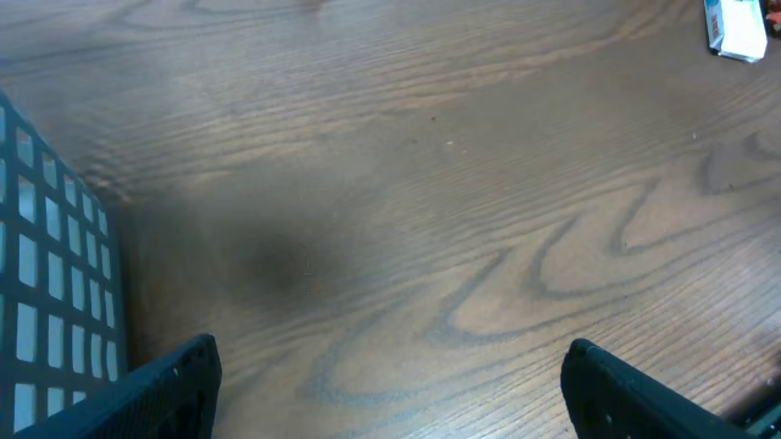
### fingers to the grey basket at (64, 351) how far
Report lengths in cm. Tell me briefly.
I estimate 20.1 centimetres.

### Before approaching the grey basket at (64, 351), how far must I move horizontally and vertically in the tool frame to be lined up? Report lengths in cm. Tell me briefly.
The gripper should go 16.8 centimetres left and 7.7 centimetres down.

